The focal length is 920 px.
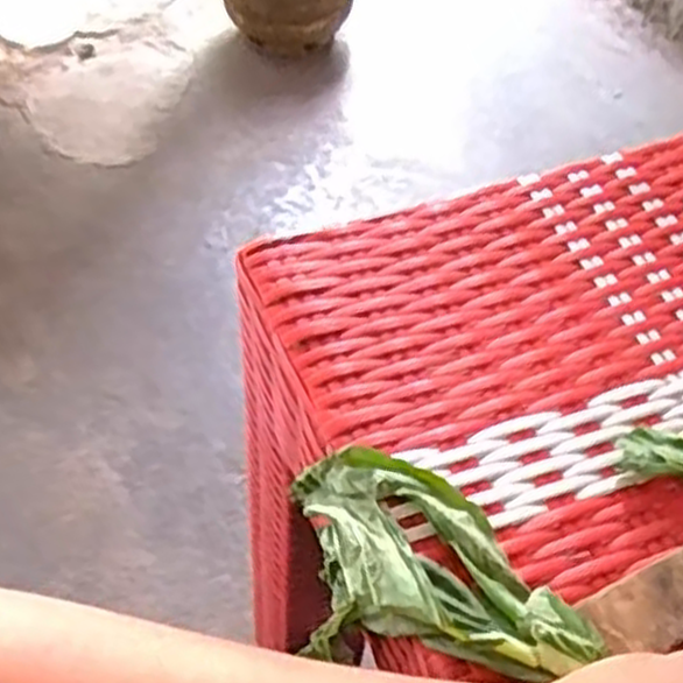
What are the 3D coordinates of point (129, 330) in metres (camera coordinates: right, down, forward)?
(-0.306, -0.015, 1.336)

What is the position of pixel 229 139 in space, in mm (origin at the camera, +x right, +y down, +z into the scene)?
(-198, -354, 1650)

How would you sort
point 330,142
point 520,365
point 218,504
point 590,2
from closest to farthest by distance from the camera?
point 520,365, point 218,504, point 330,142, point 590,2

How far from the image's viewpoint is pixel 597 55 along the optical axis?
2.060 meters

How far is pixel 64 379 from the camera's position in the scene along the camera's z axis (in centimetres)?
127.6

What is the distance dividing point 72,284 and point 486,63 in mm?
1112

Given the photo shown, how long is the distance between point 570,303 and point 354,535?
17.5cm

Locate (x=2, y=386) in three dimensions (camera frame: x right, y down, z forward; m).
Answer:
(-0.470, 0.064, 1.280)

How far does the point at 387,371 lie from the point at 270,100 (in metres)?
1.376

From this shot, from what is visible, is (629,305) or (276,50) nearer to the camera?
(629,305)

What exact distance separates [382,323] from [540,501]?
0.113 meters

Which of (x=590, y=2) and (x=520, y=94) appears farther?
(x=590, y=2)

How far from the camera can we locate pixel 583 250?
48.4 cm

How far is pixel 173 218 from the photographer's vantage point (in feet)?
4.907

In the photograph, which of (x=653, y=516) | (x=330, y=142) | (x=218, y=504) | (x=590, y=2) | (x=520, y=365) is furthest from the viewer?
(x=590, y=2)

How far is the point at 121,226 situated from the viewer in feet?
4.751

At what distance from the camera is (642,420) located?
41.6 cm

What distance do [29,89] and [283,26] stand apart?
47.4 cm

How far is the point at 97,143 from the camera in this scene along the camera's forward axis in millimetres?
1522

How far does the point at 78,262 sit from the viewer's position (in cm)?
139.1

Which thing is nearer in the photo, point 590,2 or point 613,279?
point 613,279

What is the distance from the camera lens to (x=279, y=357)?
43.8cm

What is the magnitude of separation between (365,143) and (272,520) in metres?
1.206
